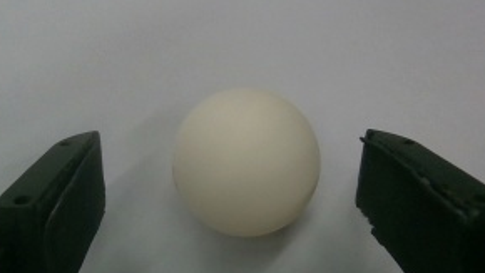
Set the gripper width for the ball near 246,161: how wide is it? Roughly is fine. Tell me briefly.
The ball near 246,161 is roughly 4 cm across.

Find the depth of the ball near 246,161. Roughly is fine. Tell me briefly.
The scene depth at the ball near 246,161 is 9 cm.

